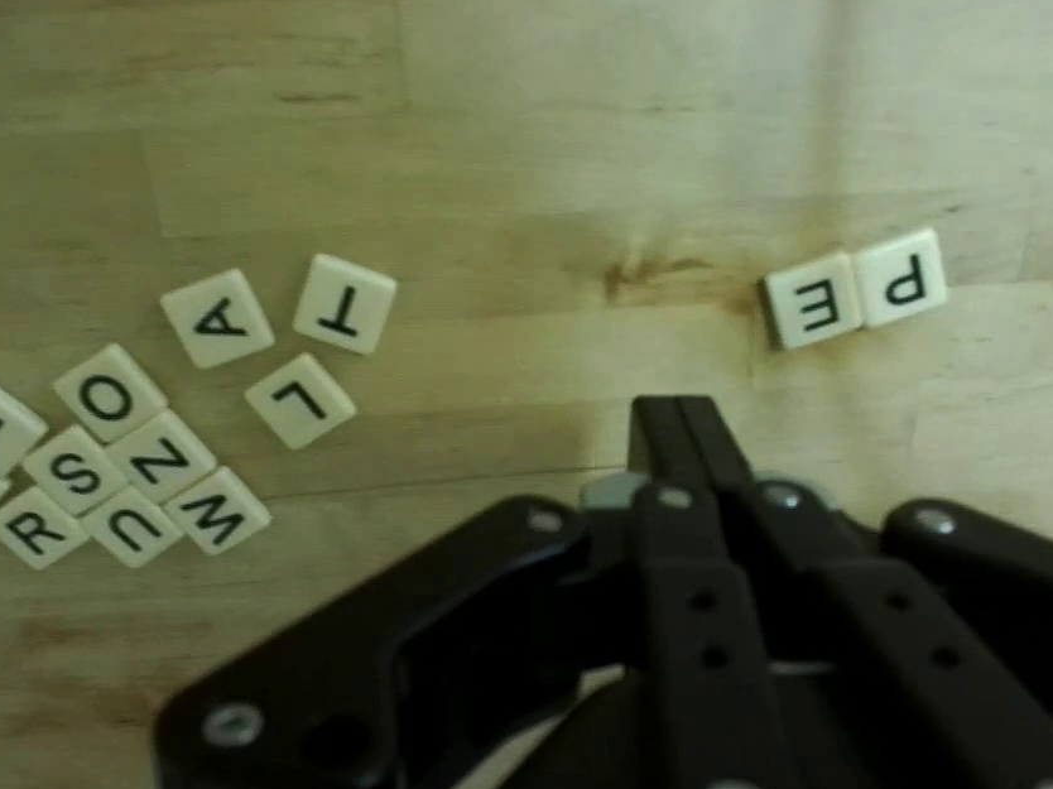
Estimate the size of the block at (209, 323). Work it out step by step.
Physical size ≈ 2.0 cm
Edge pixels: (178, 338), (259, 302)
Size in pixels = √((259 − 178)² + (338 − 302)²) = 89 px
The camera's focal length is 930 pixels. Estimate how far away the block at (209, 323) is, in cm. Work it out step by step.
Depth = focal length × physical size ÷ size in pixels = 930 × 2.0 ÷ 89 = 20.9 cm
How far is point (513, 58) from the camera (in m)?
0.186
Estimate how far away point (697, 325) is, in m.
0.213
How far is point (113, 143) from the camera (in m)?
0.190
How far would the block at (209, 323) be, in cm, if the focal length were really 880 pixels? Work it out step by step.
Depth = focal length × physical size ÷ size in pixels = 880 × 2.0 ÷ 89 = 19.8 cm
